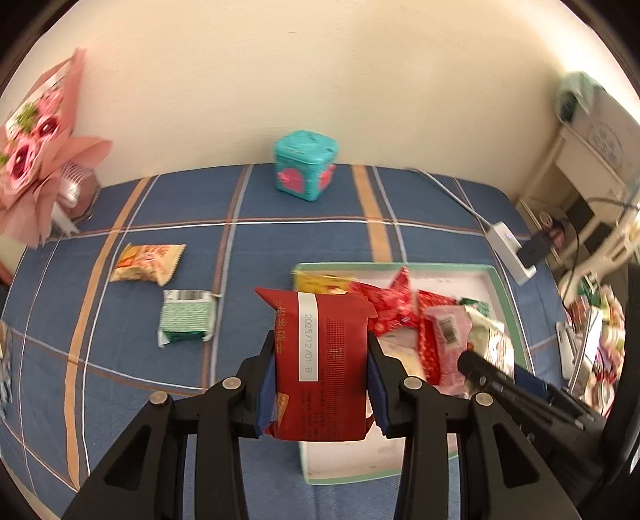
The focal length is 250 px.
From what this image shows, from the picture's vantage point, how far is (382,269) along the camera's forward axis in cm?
29.0

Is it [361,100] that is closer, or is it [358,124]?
[361,100]

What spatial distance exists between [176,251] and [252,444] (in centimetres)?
24.8

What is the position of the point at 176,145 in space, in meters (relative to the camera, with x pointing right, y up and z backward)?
(-0.265, 0.240, -0.354)

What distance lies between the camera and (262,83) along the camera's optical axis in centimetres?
29.3

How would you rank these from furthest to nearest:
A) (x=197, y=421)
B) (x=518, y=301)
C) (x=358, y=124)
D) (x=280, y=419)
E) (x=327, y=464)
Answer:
(x=358, y=124) → (x=518, y=301) → (x=327, y=464) → (x=280, y=419) → (x=197, y=421)

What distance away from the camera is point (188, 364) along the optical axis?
0.750 ft

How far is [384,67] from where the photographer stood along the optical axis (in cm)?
27.9

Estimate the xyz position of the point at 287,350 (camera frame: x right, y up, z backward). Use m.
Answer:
(-0.014, -0.032, -0.100)

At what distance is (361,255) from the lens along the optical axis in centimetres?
31.8

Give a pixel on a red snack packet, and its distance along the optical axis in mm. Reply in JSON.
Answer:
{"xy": [320, 360], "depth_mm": 99}

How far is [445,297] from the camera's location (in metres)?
0.290

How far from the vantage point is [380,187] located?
1.324 feet

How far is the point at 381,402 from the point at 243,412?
0.047 m

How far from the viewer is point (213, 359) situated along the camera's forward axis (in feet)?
0.774

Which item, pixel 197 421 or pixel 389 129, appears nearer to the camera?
pixel 197 421

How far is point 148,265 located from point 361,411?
0.924 ft

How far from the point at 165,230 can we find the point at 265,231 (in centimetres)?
16.1
